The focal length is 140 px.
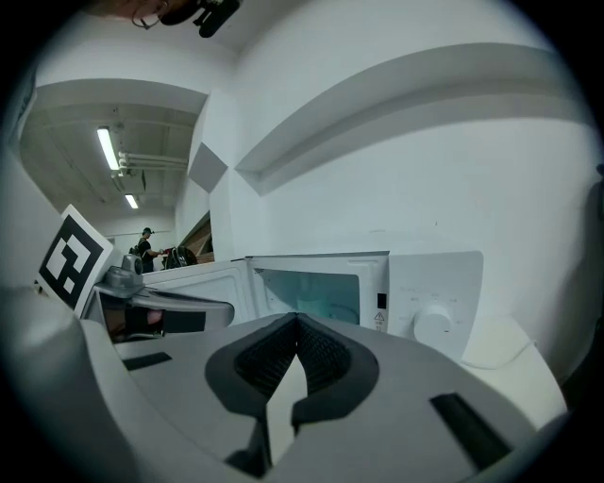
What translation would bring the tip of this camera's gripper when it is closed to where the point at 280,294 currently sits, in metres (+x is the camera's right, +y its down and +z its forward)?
(-0.063, 0.124, 0.345)

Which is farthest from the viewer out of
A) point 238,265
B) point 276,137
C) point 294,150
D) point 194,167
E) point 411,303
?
point 194,167

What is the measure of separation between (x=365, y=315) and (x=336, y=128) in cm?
61.6

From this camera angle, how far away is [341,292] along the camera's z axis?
18.95 inches

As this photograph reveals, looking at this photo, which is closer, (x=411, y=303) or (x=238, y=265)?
(x=411, y=303)

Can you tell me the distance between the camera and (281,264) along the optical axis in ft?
0.95

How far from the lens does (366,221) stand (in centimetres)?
44.1

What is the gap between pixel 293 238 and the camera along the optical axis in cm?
65.0

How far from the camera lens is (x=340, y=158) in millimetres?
473

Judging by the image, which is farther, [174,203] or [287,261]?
[174,203]

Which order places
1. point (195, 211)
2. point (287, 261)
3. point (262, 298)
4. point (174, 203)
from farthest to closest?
point (174, 203) > point (195, 211) > point (262, 298) > point (287, 261)

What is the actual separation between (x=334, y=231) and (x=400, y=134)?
40.1 centimetres

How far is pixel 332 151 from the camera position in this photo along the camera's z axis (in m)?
0.49

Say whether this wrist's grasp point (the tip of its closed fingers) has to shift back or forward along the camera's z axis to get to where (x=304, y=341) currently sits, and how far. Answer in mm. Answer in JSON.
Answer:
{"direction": "back", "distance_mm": 20}

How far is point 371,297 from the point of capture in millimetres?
175

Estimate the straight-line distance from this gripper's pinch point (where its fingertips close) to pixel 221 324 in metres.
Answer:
0.13

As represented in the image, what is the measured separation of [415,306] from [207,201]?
1.51m

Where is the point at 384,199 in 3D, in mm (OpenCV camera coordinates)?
(256, -130, 397)

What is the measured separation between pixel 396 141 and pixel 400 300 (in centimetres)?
47.8

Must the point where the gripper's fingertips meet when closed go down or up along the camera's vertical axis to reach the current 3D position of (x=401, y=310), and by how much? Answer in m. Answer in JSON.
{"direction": "down", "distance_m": 0.020}

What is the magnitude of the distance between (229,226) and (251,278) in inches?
16.54

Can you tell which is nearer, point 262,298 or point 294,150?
point 262,298

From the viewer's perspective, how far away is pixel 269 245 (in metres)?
0.77

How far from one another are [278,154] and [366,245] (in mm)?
585

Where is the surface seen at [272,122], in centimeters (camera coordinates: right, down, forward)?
(-11.6, -46.8, 45.8)

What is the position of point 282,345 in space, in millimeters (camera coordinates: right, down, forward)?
(-12, 68, 80)

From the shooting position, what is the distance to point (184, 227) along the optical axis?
2280 millimetres
